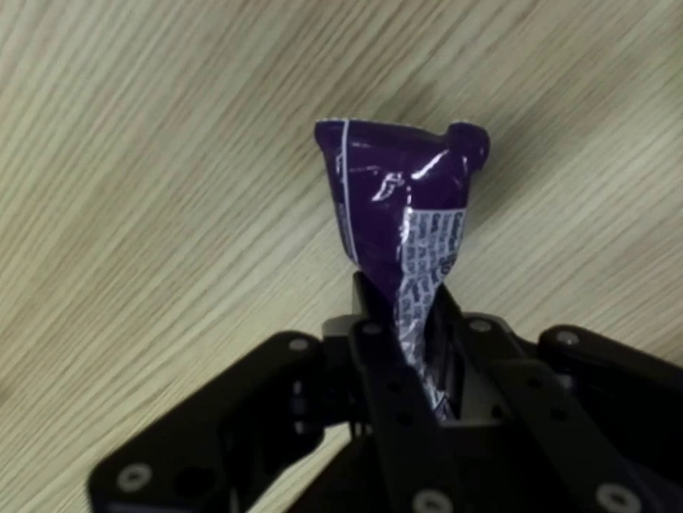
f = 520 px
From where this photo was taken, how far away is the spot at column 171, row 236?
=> I'd estimate 20.5 centimeters.
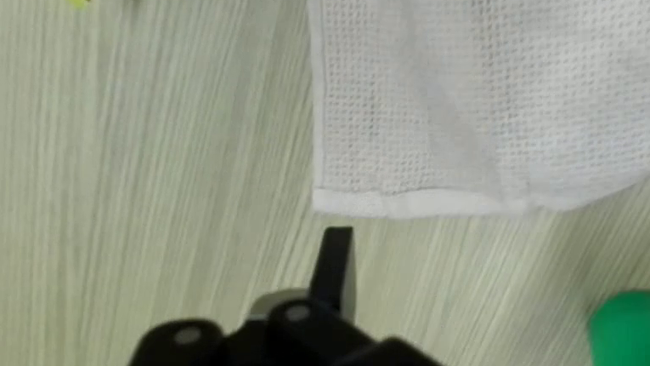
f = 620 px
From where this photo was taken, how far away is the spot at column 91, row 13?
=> I'd estimate 36.9 centimeters.
